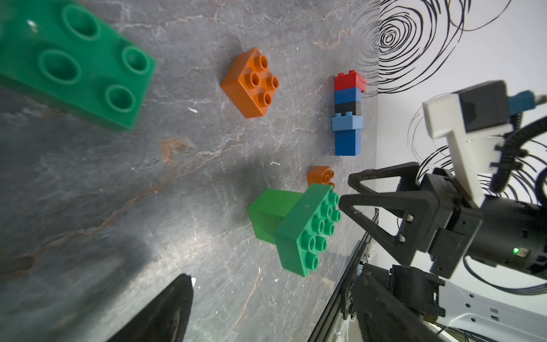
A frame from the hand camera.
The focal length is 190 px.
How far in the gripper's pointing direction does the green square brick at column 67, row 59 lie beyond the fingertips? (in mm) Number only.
7
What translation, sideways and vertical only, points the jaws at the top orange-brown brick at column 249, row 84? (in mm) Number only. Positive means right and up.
-14, 80
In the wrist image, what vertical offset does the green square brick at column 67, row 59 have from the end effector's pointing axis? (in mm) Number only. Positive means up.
91
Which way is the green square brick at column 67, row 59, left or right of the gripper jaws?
left
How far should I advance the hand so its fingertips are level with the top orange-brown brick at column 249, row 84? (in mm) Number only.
75
